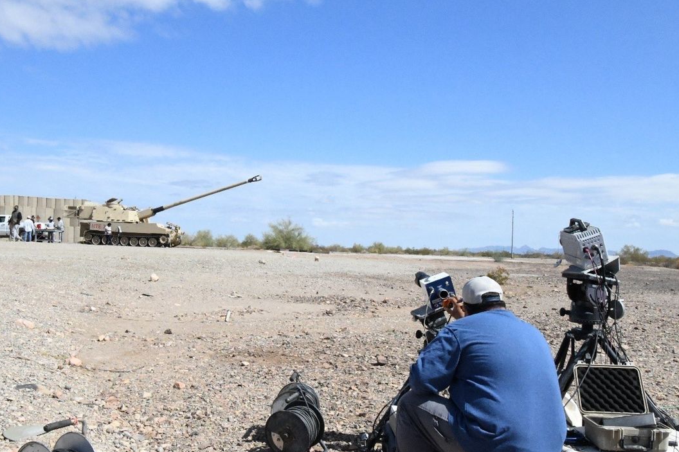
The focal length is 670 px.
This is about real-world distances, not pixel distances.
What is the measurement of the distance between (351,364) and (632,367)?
14.5ft

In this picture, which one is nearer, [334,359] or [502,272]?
[334,359]

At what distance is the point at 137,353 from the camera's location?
8969 mm

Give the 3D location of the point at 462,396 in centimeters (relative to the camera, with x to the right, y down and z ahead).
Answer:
(66, 91, 365)

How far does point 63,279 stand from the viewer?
14309 millimetres

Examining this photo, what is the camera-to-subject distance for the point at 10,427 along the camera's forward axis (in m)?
5.14

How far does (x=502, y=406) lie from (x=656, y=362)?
20.7ft

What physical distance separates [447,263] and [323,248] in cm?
1464

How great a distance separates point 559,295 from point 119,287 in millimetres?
11765

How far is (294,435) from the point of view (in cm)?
496

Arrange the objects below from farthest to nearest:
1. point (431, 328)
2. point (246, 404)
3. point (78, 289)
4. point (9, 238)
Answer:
point (9, 238), point (78, 289), point (246, 404), point (431, 328)

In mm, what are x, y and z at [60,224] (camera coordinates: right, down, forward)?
(-14771, -62, 35009)

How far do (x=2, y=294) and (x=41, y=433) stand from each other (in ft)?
23.4

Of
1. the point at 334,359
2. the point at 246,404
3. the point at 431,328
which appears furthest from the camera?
the point at 334,359

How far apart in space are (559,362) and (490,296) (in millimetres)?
1735

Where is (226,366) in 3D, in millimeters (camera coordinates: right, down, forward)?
(-1388, 1721, 8205)

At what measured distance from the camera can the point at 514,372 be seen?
11.8ft

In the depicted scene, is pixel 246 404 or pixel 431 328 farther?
pixel 246 404

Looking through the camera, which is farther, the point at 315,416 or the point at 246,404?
the point at 246,404

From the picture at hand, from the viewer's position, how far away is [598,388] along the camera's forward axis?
14.1 feet

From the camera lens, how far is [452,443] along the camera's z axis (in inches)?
143

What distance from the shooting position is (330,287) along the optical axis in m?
18.0

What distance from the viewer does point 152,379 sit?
7.50 m
